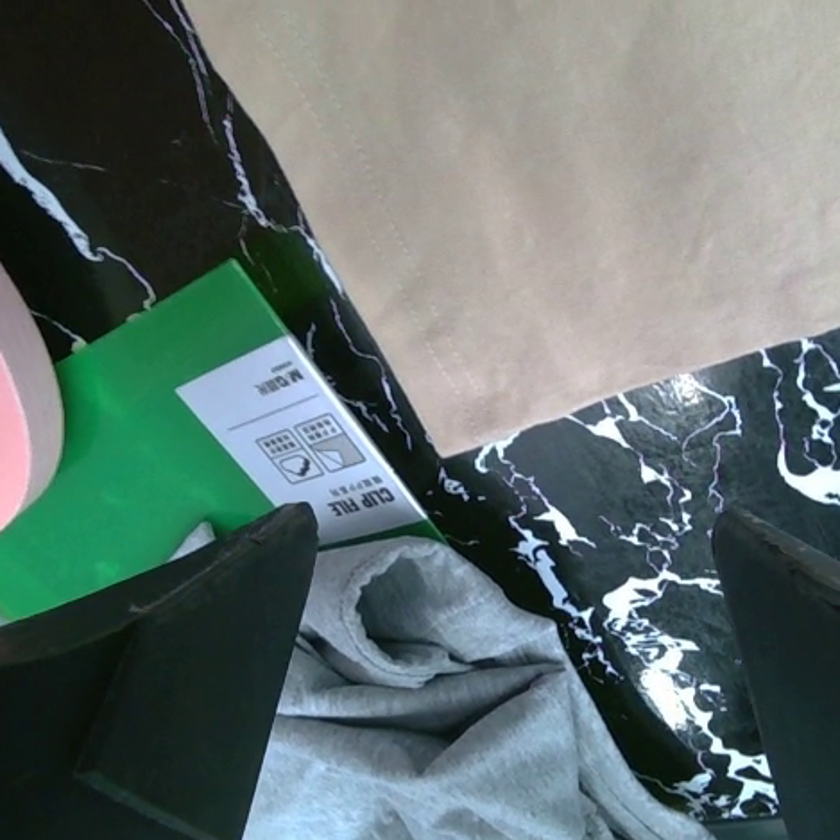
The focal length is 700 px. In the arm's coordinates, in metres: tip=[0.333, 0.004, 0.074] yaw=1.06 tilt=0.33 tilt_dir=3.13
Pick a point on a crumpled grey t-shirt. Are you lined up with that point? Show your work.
Crumpled grey t-shirt: at (432, 717)
Spot straight below the gripper: (552, 386)
Error right in the image ≈ -0.033 m
Error up in the image ≈ -0.115 m
Image right, in the arm's axes = (cos(yaw), sin(yaw)) = (cos(1.06), sin(1.06)) = (0.489, 0.872)
Image up, in the arm's axes = (-sin(yaw), cos(yaw)) = (-0.872, 0.489)
Move = error right × image right + error up × image up = -0.033 × (0.489, 0.872) + (-0.115) × (-0.872, 0.489) = (0.084, -0.085) m
New position = tip + move = (0.333, 0.004) + (0.084, -0.085) = (0.417, -0.081) m
Distance to move = √(0.084² + (-0.085)²) = 0.120 m
Lined up (within 0.02 m)? 0.120 ≥ 0.02, so no
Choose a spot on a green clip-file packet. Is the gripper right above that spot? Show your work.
Green clip-file packet: at (110, 448)
Spot straight below the gripper: (552, 386)
Error right in the image ≈ -0.155 m
Error up in the image ≈ -0.041 m
Image right, in the arm's axes = (cos(yaw), sin(yaw)) = (cos(1.06), sin(1.06)) = (0.489, 0.872)
Image up, in the arm's axes = (-sin(yaw), cos(yaw)) = (-0.872, 0.489)
Move = error right × image right + error up × image up = -0.155 × (0.489, 0.872) + (-0.041) × (-0.872, 0.489) = (-0.040, -0.155) m
New position = tip + move = (0.333, 0.004) + (-0.040, -0.155) = (0.293, -0.151) m
Distance to move = √((-0.040)² + (-0.155)²) = 0.160 m
Lined up (within 0.02 m)? 0.160 ≥ 0.02, so no
